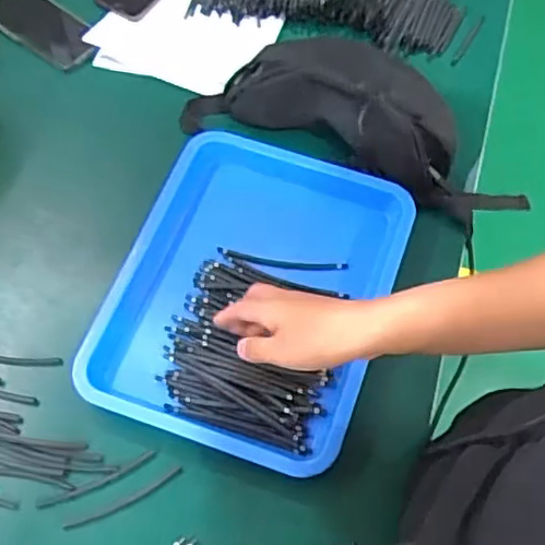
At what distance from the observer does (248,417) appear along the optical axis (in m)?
0.632

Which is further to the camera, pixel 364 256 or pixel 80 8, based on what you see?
pixel 80 8

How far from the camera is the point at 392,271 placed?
709mm

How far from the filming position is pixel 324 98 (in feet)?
2.400

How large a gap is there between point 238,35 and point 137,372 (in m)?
0.466

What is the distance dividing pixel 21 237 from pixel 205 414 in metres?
0.297

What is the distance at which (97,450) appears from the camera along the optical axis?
2.059ft

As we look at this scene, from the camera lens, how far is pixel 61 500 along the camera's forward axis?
0.605m

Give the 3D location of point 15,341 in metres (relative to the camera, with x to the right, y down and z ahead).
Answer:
(-0.260, 0.070, 0.682)

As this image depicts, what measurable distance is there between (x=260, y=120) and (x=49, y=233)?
27.0 cm

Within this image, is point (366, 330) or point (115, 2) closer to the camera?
point (366, 330)

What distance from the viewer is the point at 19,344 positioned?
68.1cm

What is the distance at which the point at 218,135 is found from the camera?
76.5 centimetres

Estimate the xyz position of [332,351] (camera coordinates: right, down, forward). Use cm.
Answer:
(4.4, 5.8, 48.5)

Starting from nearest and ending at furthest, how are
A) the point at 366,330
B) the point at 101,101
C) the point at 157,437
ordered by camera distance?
the point at 366,330, the point at 157,437, the point at 101,101

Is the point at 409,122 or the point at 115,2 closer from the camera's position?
the point at 409,122

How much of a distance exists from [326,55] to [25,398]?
0.500m

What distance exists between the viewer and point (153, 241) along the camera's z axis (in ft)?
2.405

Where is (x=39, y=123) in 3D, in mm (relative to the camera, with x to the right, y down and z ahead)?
(-285, -182, 834)

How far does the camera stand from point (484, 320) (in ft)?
1.465

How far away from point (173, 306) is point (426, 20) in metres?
0.508

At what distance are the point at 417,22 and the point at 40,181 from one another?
517 mm

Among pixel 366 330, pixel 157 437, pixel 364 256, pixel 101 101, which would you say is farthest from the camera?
pixel 101 101
